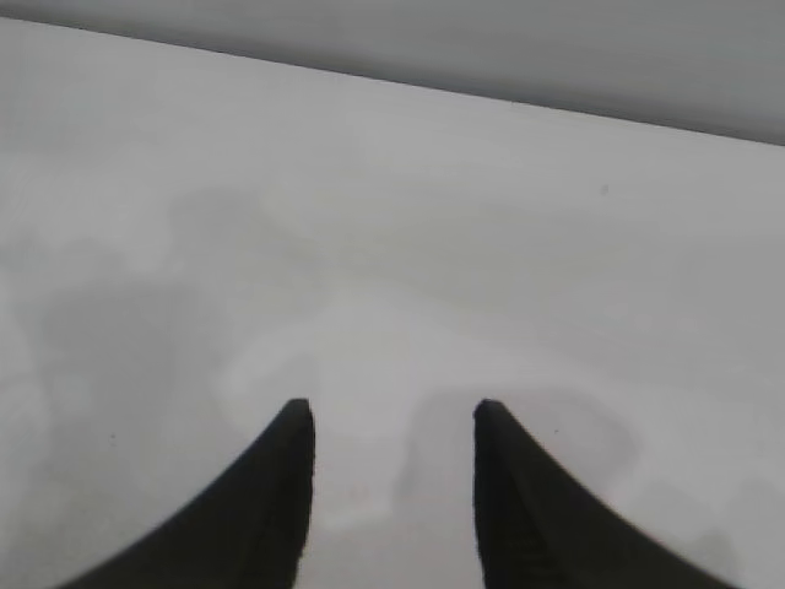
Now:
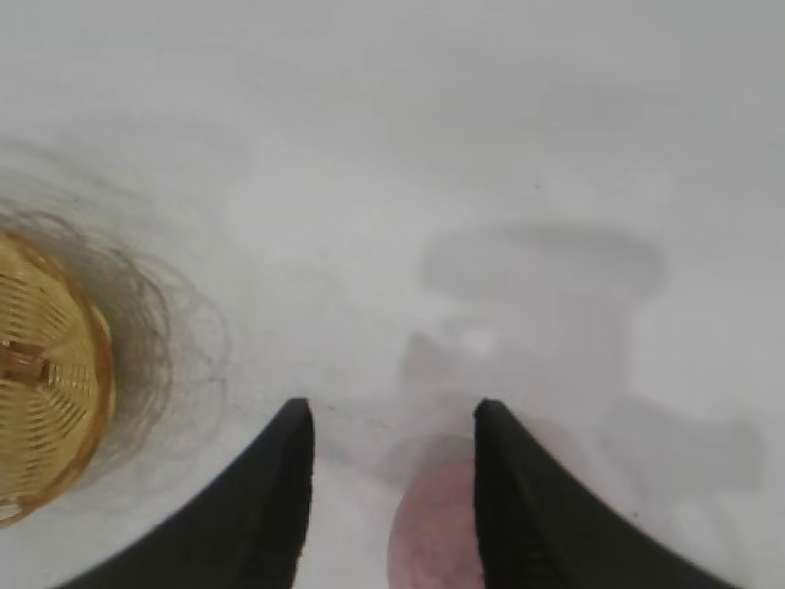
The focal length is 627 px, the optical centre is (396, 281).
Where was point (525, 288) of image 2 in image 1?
hidden
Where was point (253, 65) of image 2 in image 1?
[283, 307]
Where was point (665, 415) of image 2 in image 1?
out of view
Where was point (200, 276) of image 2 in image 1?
hidden
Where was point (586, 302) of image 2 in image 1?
hidden
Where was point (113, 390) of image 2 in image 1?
out of view
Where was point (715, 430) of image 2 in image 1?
out of view
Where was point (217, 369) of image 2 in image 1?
out of view
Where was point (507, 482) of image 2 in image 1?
on the gripper
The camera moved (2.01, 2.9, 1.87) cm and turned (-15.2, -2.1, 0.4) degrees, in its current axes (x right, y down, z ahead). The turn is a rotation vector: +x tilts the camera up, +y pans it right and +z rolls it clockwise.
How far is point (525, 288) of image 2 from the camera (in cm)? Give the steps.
In image 1: hidden, so can't triangulate
Depth ≈ 25.0 cm
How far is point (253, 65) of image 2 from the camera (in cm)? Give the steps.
In image 1: (283, 307)
Lens distortion: small
With the camera's turn undone = (283, 307) rotated by (15.2, 2.1, -0.4) degrees = (304, 139)
Shift in y = 139 − 65 = 74 px
Pixels from centre = 139 − 281 = -142 px
Depth = (focal length × move down − pixels from centre × move ahead) ÷ shift = (627 × 2.9 − (-142) × 1.87) ÷ 74 = (1818.3 − (-265.54)) ÷ 74 = 2083.84 ÷ 74 = 28.2 cm
